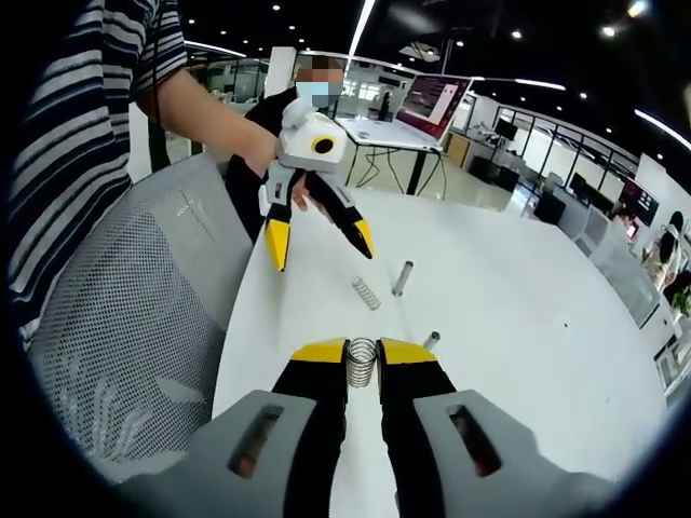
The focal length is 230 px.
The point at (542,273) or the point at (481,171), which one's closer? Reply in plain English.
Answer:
Pretty sure it's the point at (542,273).
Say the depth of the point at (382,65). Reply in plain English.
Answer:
It's about 4100 mm away.
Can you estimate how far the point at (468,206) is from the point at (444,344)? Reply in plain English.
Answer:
Around 609 mm.
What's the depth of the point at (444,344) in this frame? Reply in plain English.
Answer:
The depth is 273 mm.
